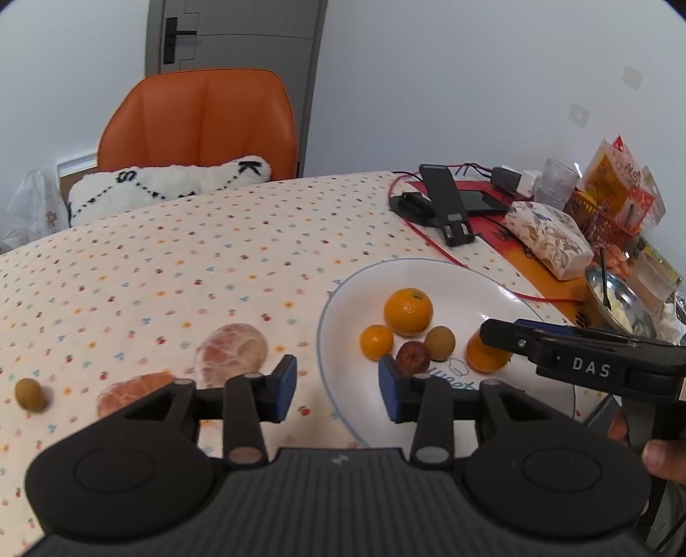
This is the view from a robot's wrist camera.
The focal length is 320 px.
The surface at (193, 209) lies at a distance from the surface at (174, 218) of about 1.2 inches.
The distance from the camera to the surface at (485, 299) is 10.9 inches.
Seen from the camera, the surface at (421, 242) lies at a depth of 15.1 inches.
Relative to the camera, the surface at (193, 209) sits at a depth of 14.6 inches.
The surface at (236, 408) has a depth from the camera of 3.2 inches.
In the real scene, the surface at (264, 124) and the surface at (421, 242) are separated by 17.5 inches, point to point.
The depth at the surface at (264, 124) is 23.7 inches.
